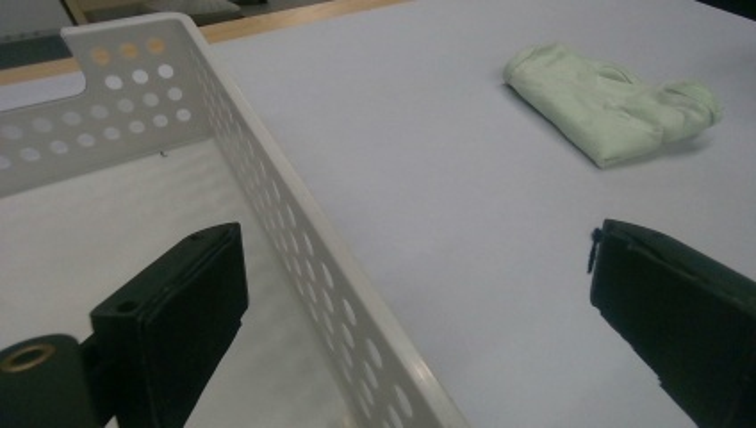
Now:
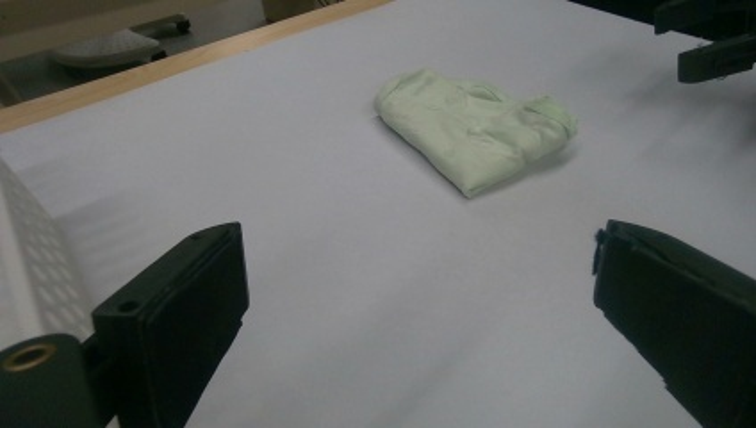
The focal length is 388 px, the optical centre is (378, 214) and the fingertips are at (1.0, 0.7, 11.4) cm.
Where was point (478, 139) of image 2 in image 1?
[615, 114]
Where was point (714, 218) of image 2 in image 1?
out of view
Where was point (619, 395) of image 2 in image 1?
out of view
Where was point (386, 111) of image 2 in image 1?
[518, 78]
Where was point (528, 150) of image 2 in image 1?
[669, 129]
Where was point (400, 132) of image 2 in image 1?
[530, 100]
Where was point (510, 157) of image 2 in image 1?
[651, 134]
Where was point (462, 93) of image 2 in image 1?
[592, 71]
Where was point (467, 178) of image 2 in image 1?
[605, 148]
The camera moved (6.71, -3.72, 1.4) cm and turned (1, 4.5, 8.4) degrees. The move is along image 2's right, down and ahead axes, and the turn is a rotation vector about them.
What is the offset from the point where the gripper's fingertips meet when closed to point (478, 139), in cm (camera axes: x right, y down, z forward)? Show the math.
Match in image 1: (615, 114)
Lens distortion: small
With the camera's turn undone = (615, 114) rotated by (-1, -4.5, -8.4) degrees = (559, 95)
Disparity in x = 559 - 478 = 81 px
Pixels from centre = 559 - 378 = 181 px
Depth = (focal length * move right - pixels from centre * move ahead) / disparity = (388 * 6.71 - 181 * 1.4) / 81 = (2603.48 - 253.4) / 81 = 2350.08 / 81 = 29.0 cm
Right of the camera = (x - centre x) * depth / focal length = (478 - 378) * 29.0 / 388 = 7.5 cm
Down from the camera = (y - centre y) * depth / focal length = (139 - 214) * 29.0 / 388 = -5.6 cm
Offset = (right, down, depth) - fingertips = (7.5, -5.6, 29.0) - (1.0, 0.7, 11.4) = (6.5, -6.3, 17.6) cm
Would the fingertips close on that exact spot? no
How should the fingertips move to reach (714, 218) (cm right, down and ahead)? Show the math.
Match in image 1: out of view, so can't triangulate
Estimated depth: about 25.5 cm
Right of the camera: about 22.3 cm
Down from the camera: about 0.3 cm
Offset = (right, down, depth) - fingertips = (22.3, 0.3, 25.5) - (1.0, 0.7, 11.4) = (21.3, -0.4, 14.1) cm
Would the fingertips close on that exact spot? no
